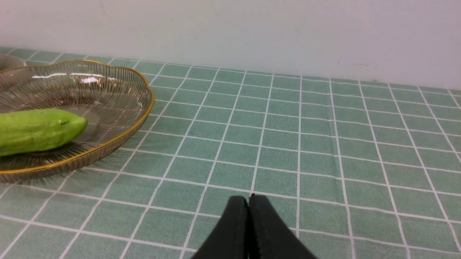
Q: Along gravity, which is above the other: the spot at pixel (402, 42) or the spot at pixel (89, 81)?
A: spot at pixel (402, 42)
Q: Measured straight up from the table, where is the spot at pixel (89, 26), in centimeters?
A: 5.5
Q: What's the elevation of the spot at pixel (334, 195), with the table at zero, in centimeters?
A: 0.0
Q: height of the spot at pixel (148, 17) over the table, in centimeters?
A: 8.0
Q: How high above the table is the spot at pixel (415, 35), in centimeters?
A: 8.6
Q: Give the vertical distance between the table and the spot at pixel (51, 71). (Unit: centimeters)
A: 3.4
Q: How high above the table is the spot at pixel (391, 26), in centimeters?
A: 9.7
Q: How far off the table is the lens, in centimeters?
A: 24.8
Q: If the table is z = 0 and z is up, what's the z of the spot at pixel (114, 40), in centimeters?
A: 3.4
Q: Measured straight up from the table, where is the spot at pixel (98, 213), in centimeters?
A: 0.0
